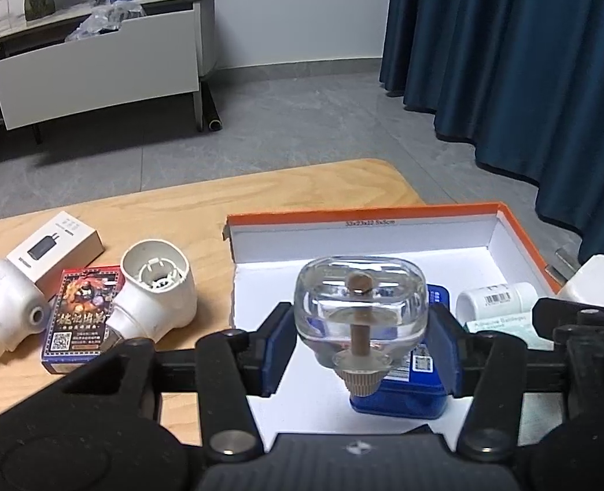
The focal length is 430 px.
* **the blue tin at column 410, row 390 to the surface at column 93, row 129 dist:** 1429 mm.
* **the table at column 180, row 217 observed depth:** 396 mm.
* **box in frame:** Yes.
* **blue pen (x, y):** Not in frame.
* **the surface at column 516, row 110 to the card pack at column 83, row 321 depth separation:** 727 mm.
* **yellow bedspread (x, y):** No yellow bedspread in this image.
